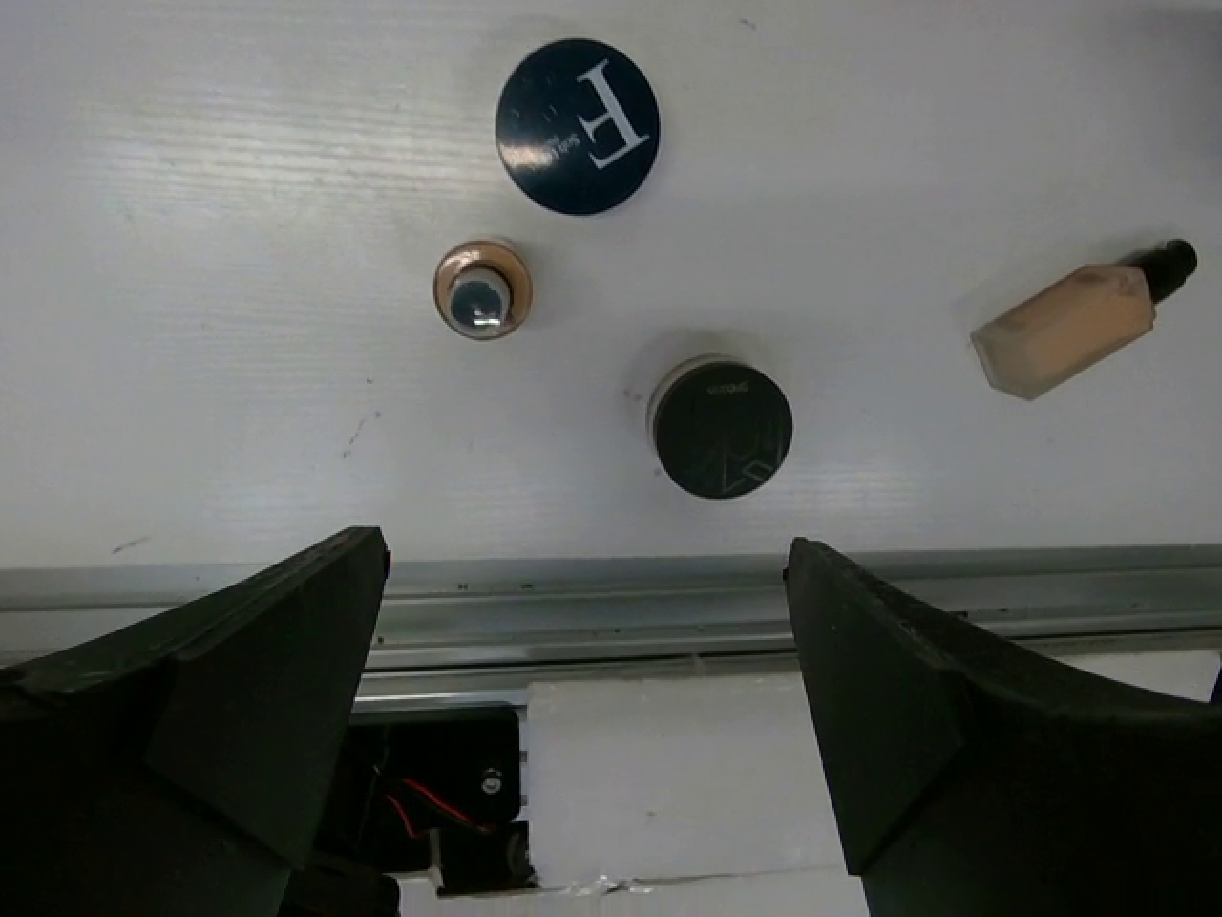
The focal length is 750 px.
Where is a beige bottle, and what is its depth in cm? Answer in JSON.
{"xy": [1096, 310], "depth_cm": 32.8}
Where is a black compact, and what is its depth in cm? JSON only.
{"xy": [718, 415], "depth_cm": 32.6}
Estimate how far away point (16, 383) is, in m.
0.31
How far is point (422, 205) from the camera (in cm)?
30.9
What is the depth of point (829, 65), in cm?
31.0
